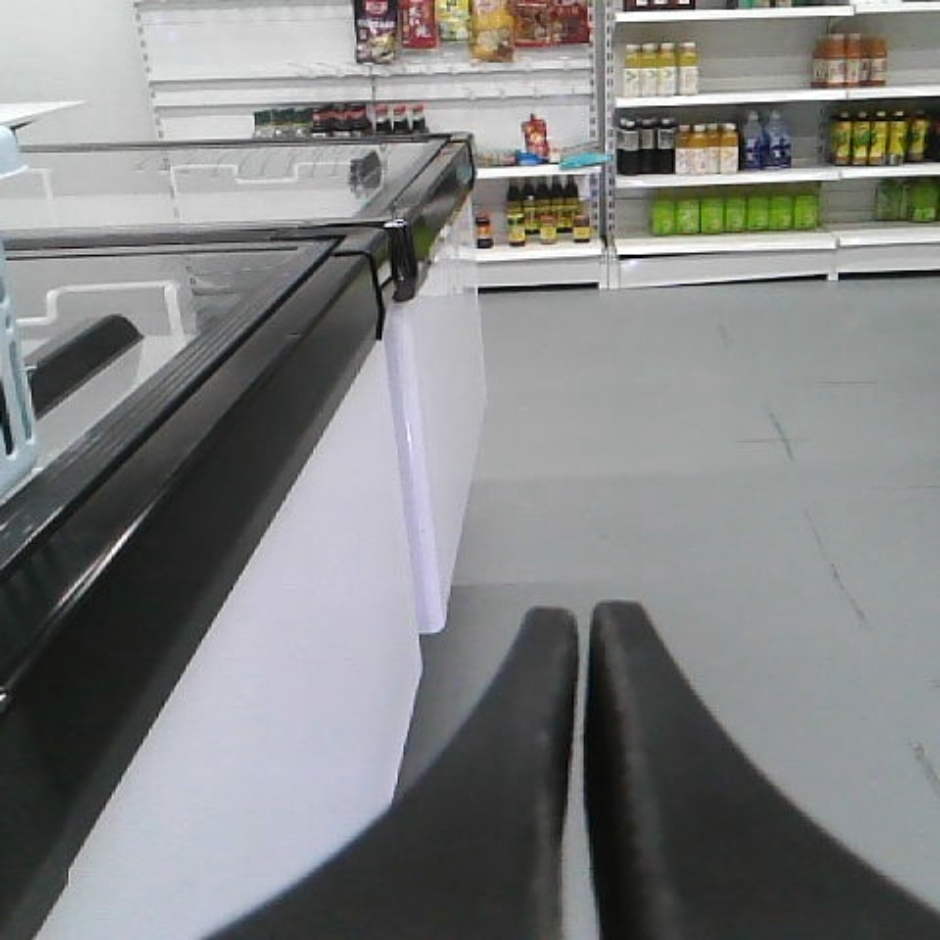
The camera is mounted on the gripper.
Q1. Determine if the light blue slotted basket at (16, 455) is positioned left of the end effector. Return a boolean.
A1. true

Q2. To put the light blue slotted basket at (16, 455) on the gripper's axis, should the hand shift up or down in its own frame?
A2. down

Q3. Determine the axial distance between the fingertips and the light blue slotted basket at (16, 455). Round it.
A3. about 29 centimeters

